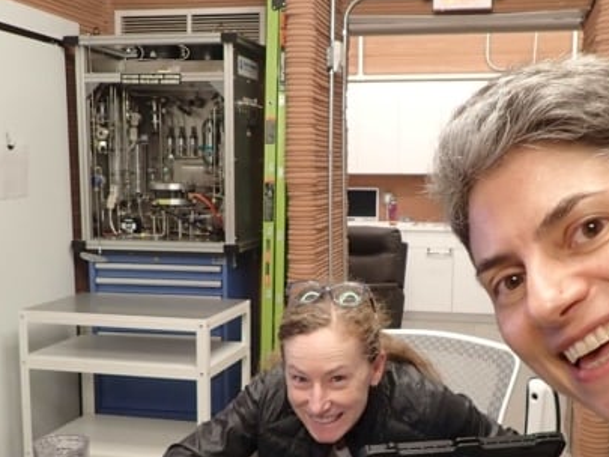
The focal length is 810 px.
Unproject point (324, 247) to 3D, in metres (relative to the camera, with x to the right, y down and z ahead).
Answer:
(0.09, 0.09, 3.63)

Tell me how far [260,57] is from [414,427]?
94.6 inches

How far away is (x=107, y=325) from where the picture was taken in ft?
9.86

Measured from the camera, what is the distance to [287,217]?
11.5ft

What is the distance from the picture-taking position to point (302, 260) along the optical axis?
342cm

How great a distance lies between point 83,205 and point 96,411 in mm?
943

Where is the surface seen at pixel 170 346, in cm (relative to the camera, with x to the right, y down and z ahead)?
(-55, 49, 329)

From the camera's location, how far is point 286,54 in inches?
135

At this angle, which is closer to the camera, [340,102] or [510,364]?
[510,364]

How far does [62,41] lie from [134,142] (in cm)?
53

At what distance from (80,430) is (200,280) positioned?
0.82m

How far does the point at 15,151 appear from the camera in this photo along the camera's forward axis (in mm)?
3315

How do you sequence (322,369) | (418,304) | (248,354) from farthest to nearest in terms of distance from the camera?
(418,304) > (248,354) > (322,369)

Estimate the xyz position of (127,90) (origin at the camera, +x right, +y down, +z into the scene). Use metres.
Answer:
(-0.80, -0.62, 3.74)

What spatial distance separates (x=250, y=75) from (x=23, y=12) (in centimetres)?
96

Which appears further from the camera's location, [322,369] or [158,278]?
[158,278]

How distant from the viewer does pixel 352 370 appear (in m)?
1.60

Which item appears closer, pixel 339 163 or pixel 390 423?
pixel 390 423

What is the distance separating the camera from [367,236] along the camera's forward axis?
6157mm

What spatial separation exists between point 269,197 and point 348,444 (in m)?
1.89

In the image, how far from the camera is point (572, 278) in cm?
66

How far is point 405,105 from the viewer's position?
7.05m

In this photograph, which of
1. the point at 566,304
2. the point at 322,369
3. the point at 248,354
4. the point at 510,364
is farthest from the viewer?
the point at 248,354
